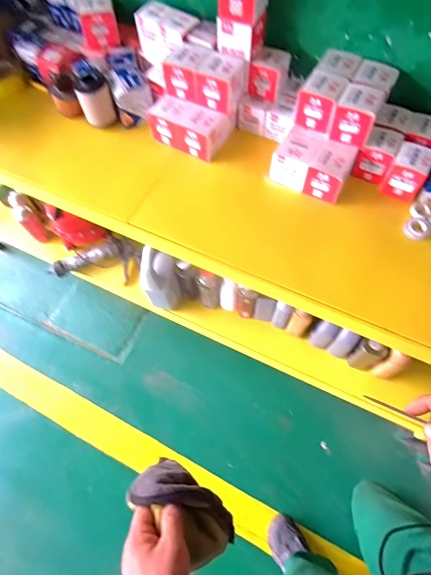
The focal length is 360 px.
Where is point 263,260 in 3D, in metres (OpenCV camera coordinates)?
(0.116, -0.064, 0.853)

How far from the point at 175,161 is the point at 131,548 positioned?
763 millimetres

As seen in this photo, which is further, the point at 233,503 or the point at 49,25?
the point at 233,503

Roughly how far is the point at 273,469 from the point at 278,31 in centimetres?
128.4

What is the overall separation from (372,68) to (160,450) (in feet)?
4.126

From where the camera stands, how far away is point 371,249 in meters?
0.787

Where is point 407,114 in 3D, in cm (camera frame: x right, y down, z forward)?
(42.7, -38.3, 78.9)

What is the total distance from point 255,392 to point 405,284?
0.744 metres

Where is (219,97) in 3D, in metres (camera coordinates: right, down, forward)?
(0.008, -0.423, 0.792)

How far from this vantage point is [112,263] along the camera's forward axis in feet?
4.315

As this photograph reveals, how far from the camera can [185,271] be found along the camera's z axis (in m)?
1.098

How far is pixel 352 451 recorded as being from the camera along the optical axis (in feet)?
4.082

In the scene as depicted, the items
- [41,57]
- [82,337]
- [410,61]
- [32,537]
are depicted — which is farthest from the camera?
[82,337]

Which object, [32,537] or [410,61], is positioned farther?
[32,537]

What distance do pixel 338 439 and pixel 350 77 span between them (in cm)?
112.4

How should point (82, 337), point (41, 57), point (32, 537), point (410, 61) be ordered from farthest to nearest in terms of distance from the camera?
point (82, 337), point (32, 537), point (41, 57), point (410, 61)

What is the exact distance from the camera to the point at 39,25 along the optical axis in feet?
3.170

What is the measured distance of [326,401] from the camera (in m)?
1.325

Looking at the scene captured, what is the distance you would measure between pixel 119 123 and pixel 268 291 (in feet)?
1.917

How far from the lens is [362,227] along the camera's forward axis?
0.780m

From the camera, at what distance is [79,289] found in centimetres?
154.6

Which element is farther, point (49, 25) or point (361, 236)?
point (49, 25)

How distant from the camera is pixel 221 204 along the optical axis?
0.838m
